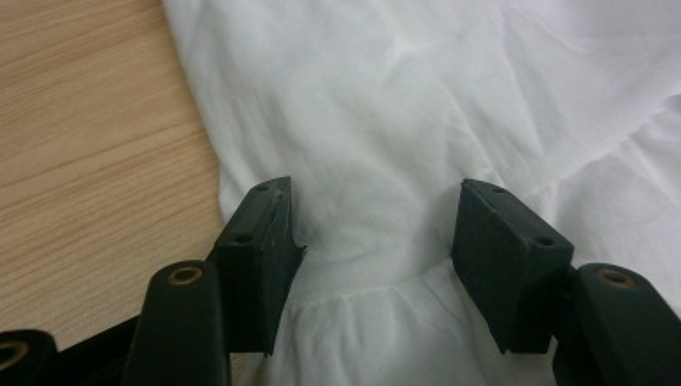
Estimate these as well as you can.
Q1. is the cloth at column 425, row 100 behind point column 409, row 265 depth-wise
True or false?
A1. true

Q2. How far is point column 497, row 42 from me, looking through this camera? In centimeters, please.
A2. 15.7cm.

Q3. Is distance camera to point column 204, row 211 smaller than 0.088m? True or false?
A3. false

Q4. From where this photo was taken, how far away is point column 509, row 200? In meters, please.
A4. That's 0.088m.

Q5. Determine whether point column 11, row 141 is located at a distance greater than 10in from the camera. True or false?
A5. false

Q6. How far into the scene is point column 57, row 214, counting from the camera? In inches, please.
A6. Approximately 4.5in.

